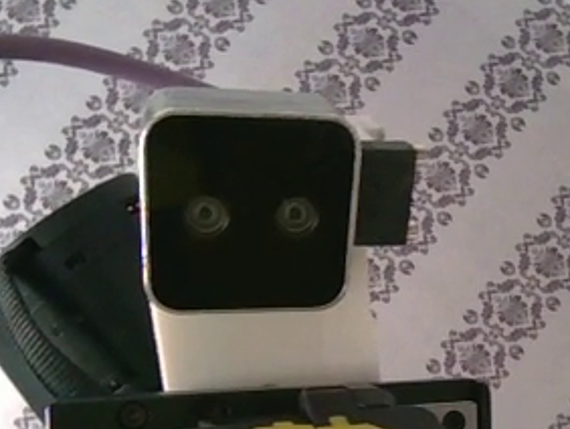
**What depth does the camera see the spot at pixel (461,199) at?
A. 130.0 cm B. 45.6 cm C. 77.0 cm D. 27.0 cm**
C

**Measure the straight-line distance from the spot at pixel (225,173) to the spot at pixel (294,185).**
1.4 cm

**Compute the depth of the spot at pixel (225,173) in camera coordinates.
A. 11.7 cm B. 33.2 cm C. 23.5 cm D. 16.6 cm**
D

